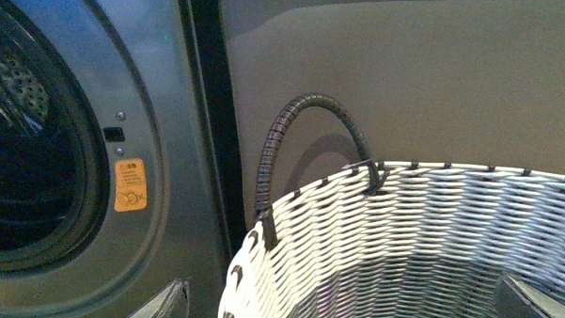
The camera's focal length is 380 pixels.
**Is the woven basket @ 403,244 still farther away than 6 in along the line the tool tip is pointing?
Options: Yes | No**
Yes

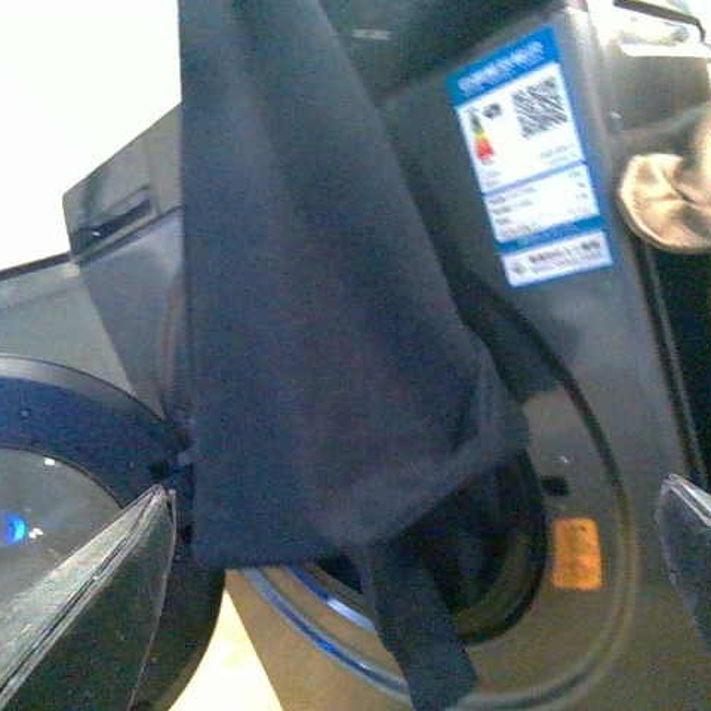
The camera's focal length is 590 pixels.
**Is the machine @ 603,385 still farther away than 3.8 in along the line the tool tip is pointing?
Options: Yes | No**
Yes

